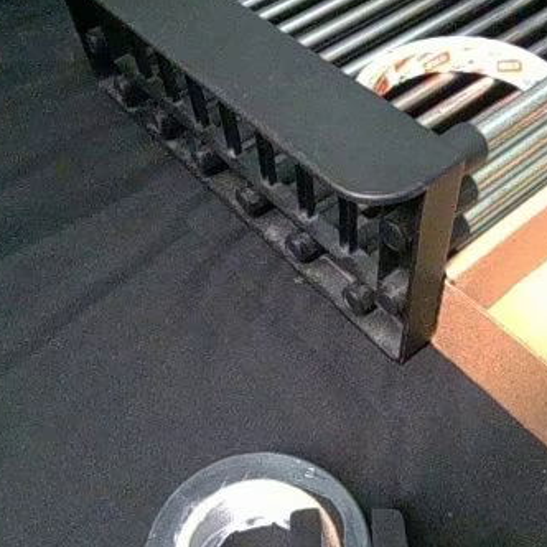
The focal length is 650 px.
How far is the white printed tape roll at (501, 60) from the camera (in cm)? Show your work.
Real span ≈ 7.6 cm
Edge pixels: (364, 67), (545, 61)
Apparent span = √((545 − 364)² + (67 − 61)²) = 181 px
Depth = focal length × real span / apparent span = 650 × 7.6 / 181 = 27.3 cm
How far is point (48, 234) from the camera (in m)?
0.27
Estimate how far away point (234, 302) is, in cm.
24.2
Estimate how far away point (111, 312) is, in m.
0.24
